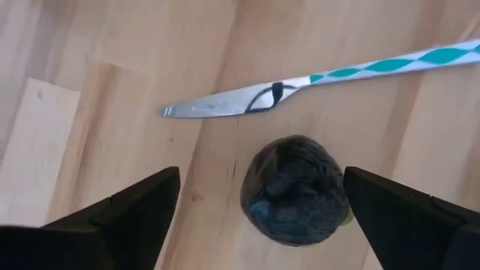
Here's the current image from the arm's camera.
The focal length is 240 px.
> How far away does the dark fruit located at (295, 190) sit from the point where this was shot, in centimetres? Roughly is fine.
12 centimetres from the camera.
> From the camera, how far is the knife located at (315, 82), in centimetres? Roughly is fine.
The knife located at (315, 82) sits about 17 centimetres away.
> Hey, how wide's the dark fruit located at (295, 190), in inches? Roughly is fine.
Looks like 2 inches.
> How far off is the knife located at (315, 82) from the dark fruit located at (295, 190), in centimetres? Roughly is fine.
About 8 centimetres.
